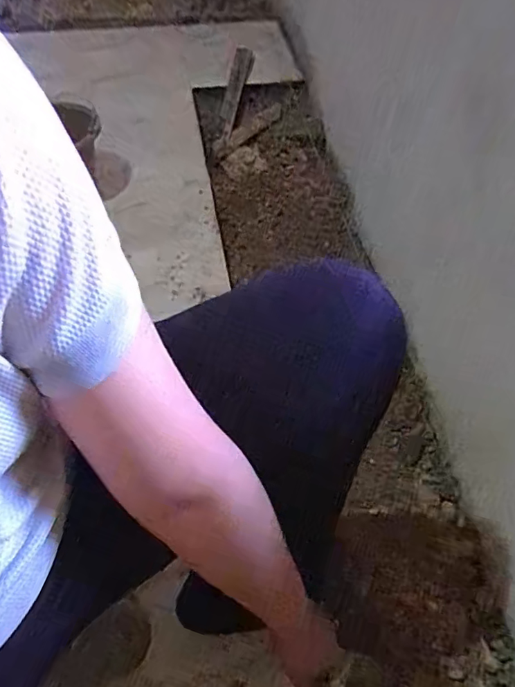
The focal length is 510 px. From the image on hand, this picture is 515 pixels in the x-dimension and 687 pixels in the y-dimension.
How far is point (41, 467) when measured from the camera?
1.155 ft

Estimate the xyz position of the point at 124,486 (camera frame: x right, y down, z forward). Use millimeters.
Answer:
(-100, 108, 368)

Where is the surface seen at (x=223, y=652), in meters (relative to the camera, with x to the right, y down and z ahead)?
(-0.049, 0.446, 0.680)

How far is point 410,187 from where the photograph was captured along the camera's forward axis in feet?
4.93

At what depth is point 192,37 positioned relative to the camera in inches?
73.89

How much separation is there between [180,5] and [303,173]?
1040 millimetres

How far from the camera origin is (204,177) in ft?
4.88

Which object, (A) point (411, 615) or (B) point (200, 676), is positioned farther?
(A) point (411, 615)

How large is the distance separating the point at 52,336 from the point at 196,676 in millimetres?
616

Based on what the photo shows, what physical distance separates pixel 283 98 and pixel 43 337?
1.65m

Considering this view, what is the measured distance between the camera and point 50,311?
26.6 cm

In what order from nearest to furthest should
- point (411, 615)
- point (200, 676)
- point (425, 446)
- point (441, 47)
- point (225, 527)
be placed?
1. point (225, 527)
2. point (200, 676)
3. point (411, 615)
4. point (425, 446)
5. point (441, 47)

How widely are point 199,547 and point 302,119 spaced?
1565 millimetres

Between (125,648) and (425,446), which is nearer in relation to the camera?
(125,648)

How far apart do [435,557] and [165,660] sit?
1.548 feet

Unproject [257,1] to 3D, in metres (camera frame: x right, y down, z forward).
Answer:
(-0.002, -1.224, 2.006)

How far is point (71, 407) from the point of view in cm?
31.7

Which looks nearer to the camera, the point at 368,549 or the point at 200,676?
the point at 200,676

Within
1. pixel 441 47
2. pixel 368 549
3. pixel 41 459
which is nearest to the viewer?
pixel 41 459

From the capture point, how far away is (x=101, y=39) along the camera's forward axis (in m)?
1.99

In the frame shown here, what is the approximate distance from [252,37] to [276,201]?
1.05 meters

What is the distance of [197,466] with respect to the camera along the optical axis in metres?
0.36

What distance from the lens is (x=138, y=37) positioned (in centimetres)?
196.5
